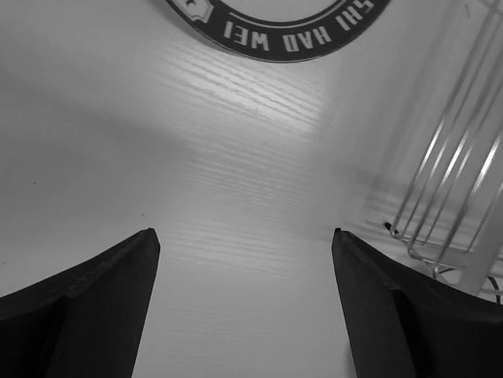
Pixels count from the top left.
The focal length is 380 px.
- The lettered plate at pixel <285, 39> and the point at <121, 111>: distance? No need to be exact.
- 108 mm
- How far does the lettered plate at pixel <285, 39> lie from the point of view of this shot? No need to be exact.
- 229 mm
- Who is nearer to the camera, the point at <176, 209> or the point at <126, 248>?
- The point at <126, 248>
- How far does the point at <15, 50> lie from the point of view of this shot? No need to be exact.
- 195 mm
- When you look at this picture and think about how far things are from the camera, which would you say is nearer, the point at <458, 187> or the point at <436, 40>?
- The point at <436, 40>
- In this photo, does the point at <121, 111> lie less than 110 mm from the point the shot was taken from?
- No
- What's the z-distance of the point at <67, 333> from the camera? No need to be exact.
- 82 mm
